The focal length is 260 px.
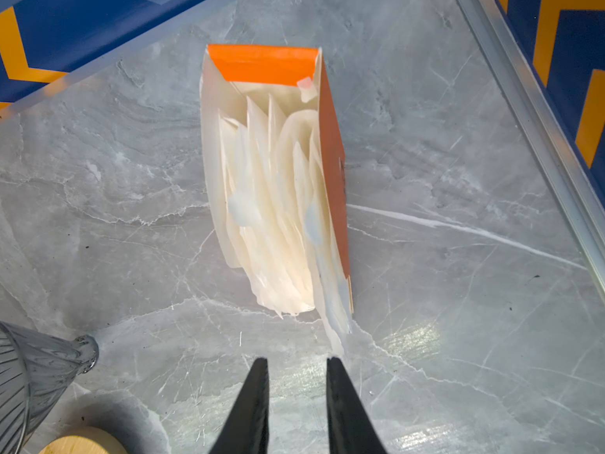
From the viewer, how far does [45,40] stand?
273 mm

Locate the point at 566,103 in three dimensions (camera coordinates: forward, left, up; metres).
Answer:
(0.244, -0.247, 0.108)

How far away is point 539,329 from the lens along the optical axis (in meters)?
0.201

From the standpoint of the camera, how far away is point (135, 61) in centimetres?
27.4

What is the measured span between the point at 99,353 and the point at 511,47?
0.497m

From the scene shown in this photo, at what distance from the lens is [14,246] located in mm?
278

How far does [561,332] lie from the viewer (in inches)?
7.85

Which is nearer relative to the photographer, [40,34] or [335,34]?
[335,34]

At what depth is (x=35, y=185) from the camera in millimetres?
280

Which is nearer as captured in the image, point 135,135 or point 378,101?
point 378,101

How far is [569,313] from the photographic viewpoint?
0.199m

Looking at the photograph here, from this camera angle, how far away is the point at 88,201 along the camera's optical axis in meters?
0.269

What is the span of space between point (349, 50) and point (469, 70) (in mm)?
105

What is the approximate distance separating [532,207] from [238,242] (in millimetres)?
228

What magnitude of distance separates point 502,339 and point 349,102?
0.219m

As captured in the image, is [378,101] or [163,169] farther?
[163,169]

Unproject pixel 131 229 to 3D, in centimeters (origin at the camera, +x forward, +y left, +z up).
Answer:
(25.9, 16.8, -0.2)
